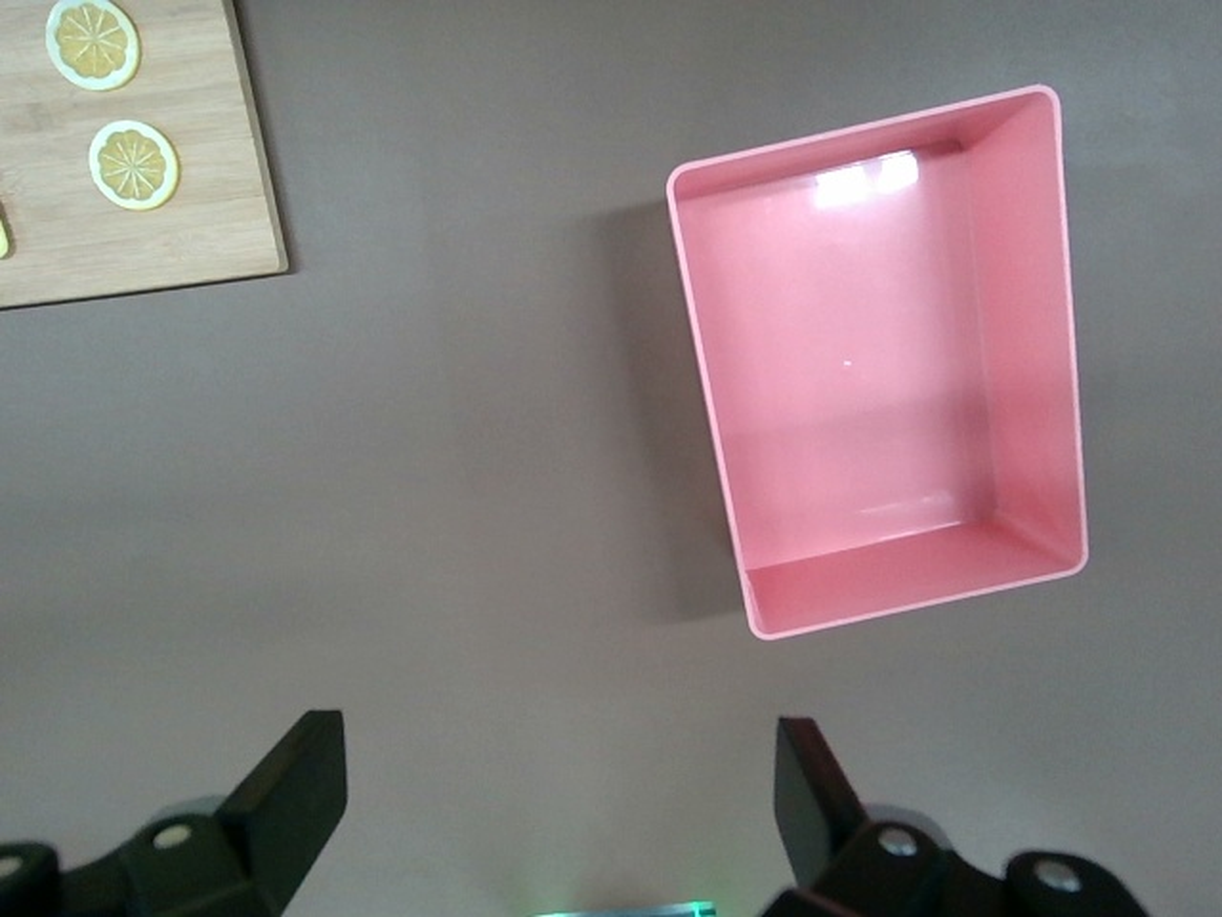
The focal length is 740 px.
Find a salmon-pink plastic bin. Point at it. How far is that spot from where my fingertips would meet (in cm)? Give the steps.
Where the fingertips would meet: at (567, 730), depth: about 16.4 cm
Salmon-pink plastic bin: at (875, 268), depth: about 55.7 cm
Forward = object depth - fingertip depth = 55.7 - 16.4 = 39.3 cm
Right of the fingertips: about 20.7 cm
Down from the fingertips: about -20.6 cm
Total distance = sqrt(forward^2 + right^2 + down^2) = sqrt(39.3^2 + 20.7^2 + (-20.6)^2) = 49.0 cm
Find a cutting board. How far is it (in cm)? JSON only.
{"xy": [83, 247], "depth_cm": 52.4}
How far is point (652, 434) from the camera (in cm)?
58.5
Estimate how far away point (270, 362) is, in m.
0.564
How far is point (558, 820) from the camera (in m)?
0.667
